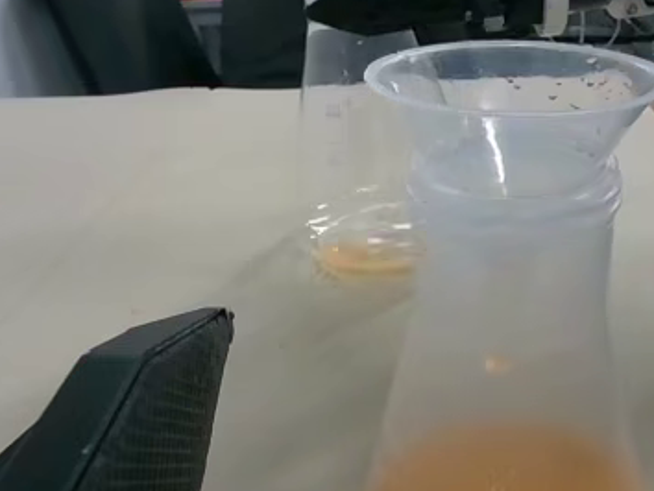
Tell me by how much the point at (24, 4) is farther from the camera than the point at (61, 255). Answer in m. Format: JSON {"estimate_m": 0.561}
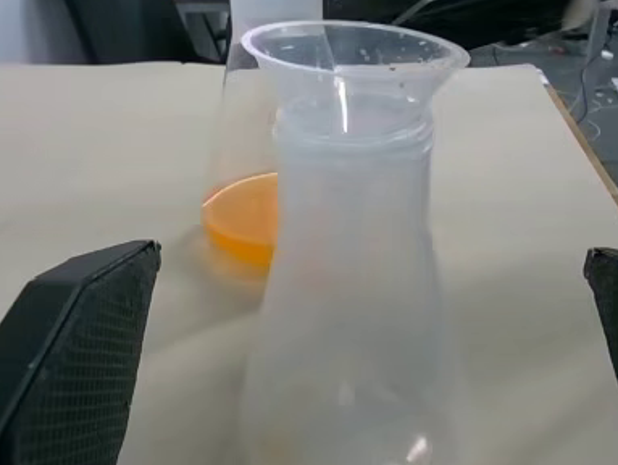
Tell me by how much the point at (215, 268) is farther from the camera than the point at (607, 293). Answer in m. Format: JSON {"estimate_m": 0.215}
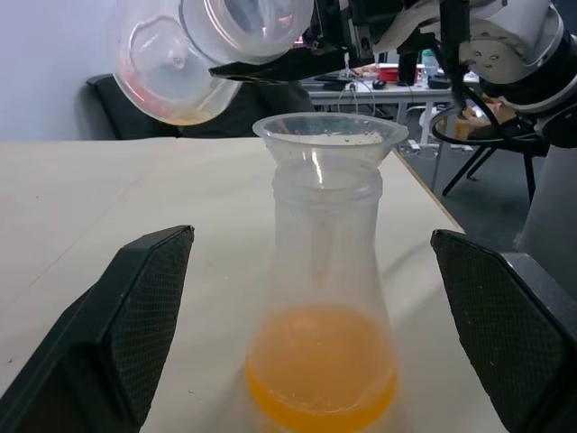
Tell me by how much the point at (188, 236) is farther from the camera than the point at (499, 394). Answer in m. Format: JSON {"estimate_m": 0.029}
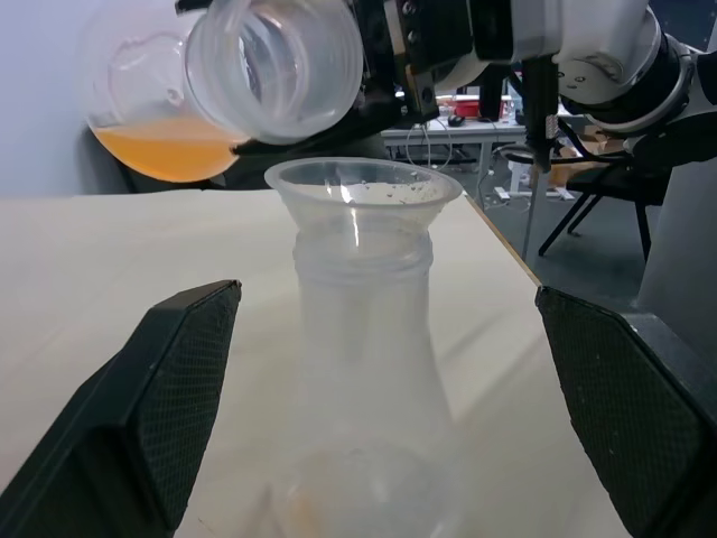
Tell me by how much the point at (221, 311) is farther from the camera than the point at (690, 466). Answer in m. Format: JSON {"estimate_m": 0.029}
